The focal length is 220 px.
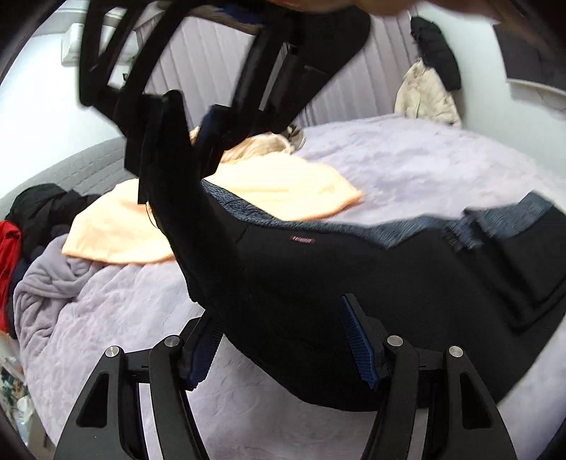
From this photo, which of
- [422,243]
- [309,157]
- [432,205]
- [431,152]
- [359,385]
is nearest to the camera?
[359,385]

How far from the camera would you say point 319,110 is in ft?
5.207

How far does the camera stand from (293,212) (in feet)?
1.168

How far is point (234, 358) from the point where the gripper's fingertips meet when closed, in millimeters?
91

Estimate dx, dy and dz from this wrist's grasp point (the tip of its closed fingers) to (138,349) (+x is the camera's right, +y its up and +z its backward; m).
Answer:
(-0.177, -0.096, -0.071)

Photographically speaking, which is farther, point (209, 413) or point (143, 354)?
point (209, 413)

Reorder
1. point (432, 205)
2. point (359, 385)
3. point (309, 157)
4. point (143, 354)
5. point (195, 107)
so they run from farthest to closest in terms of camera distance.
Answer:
point (195, 107), point (309, 157), point (432, 205), point (359, 385), point (143, 354)

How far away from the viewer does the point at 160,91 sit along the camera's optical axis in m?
1.512

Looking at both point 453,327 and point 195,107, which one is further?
point 195,107

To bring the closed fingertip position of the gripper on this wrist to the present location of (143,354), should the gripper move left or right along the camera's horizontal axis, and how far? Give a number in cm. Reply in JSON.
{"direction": "left", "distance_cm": 5.8}

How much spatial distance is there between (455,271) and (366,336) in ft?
0.493

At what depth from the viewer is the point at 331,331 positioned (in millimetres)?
150

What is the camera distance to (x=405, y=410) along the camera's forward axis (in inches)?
1.58

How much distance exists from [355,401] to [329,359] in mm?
37

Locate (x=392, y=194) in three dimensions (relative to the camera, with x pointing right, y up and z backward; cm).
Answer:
(18.5, 8.1, -33.8)

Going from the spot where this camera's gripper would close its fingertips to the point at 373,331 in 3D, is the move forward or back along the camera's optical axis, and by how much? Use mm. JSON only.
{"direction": "back", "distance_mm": 49}

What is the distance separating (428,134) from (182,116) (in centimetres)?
91.5

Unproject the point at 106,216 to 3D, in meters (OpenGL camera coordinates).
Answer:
(-0.434, 0.063, -0.404)

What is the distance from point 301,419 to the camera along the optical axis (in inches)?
4.51

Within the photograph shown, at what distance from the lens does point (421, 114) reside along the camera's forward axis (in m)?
1.365

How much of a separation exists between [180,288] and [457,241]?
0.359 metres

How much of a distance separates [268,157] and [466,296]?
67.2 centimetres

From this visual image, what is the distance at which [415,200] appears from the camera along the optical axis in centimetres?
30.4

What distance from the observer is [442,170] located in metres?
0.360

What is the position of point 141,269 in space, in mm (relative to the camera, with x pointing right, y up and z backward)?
(-278, -52, -362)

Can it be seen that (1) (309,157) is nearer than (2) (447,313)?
No

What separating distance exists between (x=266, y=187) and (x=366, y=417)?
43.9cm
